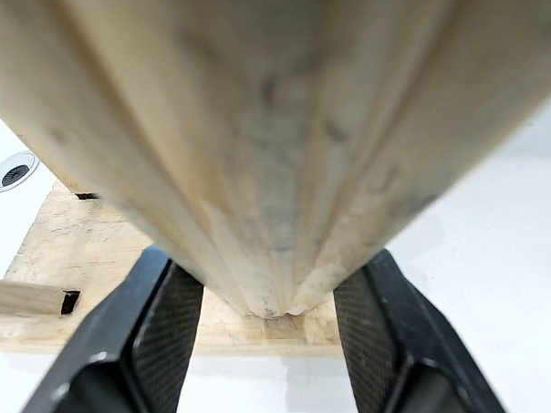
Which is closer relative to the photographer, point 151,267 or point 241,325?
point 151,267

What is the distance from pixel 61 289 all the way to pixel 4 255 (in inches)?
3.09

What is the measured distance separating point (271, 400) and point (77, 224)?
17.1cm

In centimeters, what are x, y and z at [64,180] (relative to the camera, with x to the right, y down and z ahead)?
(-15.0, -1.9, 19.9)

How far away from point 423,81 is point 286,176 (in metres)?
0.02

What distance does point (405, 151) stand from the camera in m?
0.04

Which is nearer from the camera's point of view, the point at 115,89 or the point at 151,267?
the point at 115,89

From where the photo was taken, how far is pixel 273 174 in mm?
46

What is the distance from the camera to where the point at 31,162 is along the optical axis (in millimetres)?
257

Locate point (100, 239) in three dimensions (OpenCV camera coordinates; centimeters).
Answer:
(-11.6, 2.2, 18.4)

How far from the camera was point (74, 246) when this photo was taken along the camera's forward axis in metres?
0.18

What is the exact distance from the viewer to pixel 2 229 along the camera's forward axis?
21.3 cm

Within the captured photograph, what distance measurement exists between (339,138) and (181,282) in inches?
2.06

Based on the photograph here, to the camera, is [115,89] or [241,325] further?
[241,325]

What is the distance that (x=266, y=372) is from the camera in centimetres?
13.2

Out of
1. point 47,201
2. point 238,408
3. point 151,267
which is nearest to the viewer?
point 151,267

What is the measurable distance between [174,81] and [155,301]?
0.149ft

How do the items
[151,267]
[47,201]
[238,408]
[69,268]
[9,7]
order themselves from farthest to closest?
[47,201], [69,268], [238,408], [151,267], [9,7]

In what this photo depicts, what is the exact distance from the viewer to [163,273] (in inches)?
2.53

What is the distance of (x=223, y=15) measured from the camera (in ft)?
0.10

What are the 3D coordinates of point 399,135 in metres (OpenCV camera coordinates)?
(0.018, -0.010, 0.041)

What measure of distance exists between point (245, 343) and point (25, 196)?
0.23m

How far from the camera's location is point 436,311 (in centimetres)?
5.8
